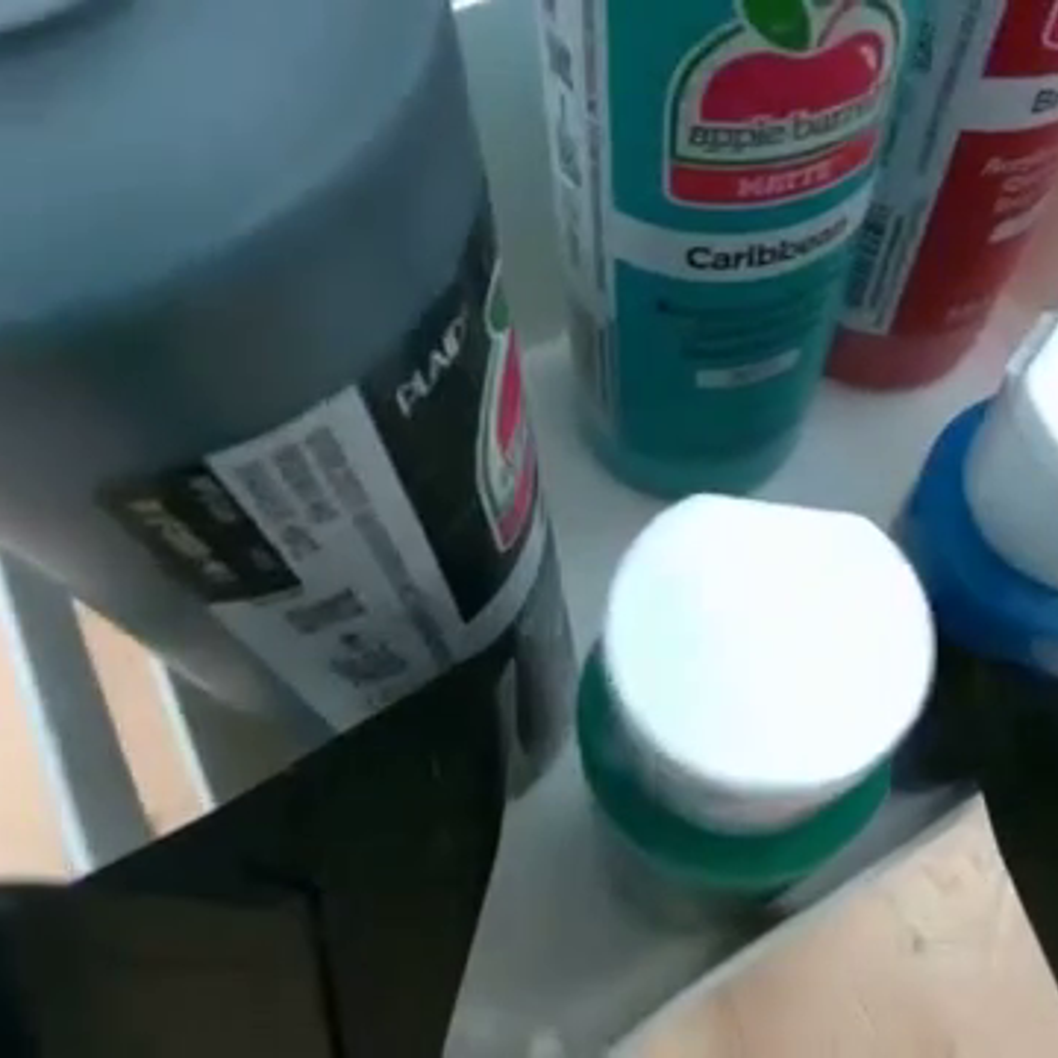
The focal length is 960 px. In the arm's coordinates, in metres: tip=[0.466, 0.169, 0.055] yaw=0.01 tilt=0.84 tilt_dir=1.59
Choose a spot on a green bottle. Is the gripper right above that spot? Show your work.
Green bottle: pixel (750, 706)
Spot straight below the gripper: (748, 699)
Error right in the image: about -0.003 m
Error up in the image: about -0.011 m
Image right, in the arm's axes = (cos(yaw), sin(yaw)) = (cos(0.01), sin(0.01)) = (1.000, 0.010)
Image up, in the arm's axes = (-sin(yaw), cos(yaw)) = (-0.010, 1.000)
Move = error right * image right + error up * image up = -0.003 * (1.000, 0.010) + (-0.011) * (-0.010, 1.000) = (-0.003, -0.011) m
Target = tip + move = (0.466, 0.169) + (-0.003, -0.011) = (0.463, 0.158) m
Length of the move = sqrt((-0.003)^2 + (-0.011)^2) = 0.011 m
Lined up (within 0.02 m)? 0.011 < 0.02, so yes
